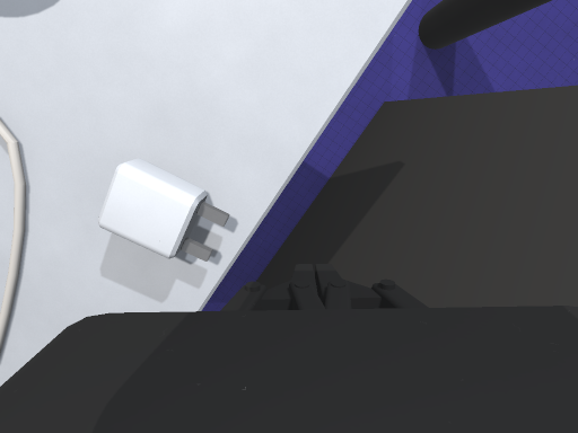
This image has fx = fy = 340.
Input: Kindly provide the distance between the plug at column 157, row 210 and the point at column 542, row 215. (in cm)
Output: About 23.1 cm.
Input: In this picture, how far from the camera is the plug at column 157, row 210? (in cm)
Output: Its depth is about 16.3 cm.
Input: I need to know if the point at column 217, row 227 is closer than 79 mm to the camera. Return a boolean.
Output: false
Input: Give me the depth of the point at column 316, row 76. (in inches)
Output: Roughly 6.5 in.
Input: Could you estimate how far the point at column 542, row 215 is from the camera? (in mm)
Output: Close to 219 mm.
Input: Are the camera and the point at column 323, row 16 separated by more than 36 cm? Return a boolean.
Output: false
